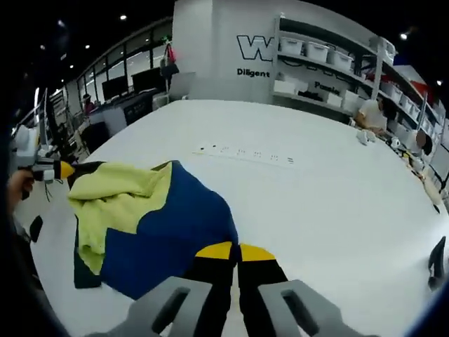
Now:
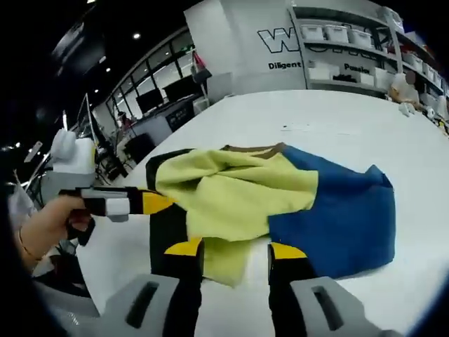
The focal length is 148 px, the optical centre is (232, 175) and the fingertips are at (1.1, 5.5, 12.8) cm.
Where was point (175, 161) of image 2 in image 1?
[82, 179]
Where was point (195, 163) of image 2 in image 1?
[91, 185]
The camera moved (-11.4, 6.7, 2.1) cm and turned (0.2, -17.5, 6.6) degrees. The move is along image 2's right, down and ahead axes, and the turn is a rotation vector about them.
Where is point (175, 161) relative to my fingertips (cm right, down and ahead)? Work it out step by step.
Same point in image 1: (82, 179)
Lens distortion: too large to triangulate
Depth ≈ 24.3 cm
Right of the camera ≈ -9.9 cm
Down from the camera ≈ -2.3 cm
From the fingertips = (right, down, depth) - fingertips = (-9.9, -2.3, 24.3) - (1.1, 5.5, 12.8) = (-11.0, -7.8, 11.5) cm
If I closed now, would that point be between the fingertips? no
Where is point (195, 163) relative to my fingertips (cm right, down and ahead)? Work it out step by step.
Same point in image 1: (91, 185)
Lens distortion: too large to triangulate
Depth ≈ 23.1 cm
Right of the camera = (x - centre x) × depth / focal length = (195 - 232) × 23.1 / 148 = -5.8 cm
Down from the camera = (y - centre y) × depth / focal length = (163 - 175) × 23.1 / 148 = -1.9 cm
From the fingertips = (right, down, depth) - fingertips = (-5.8, -1.9, 23.1) - (1.1, 5.5, 12.8) = (-6.9, -7.4, 10.3) cm
If I closed now, would that point be between the fingertips? no
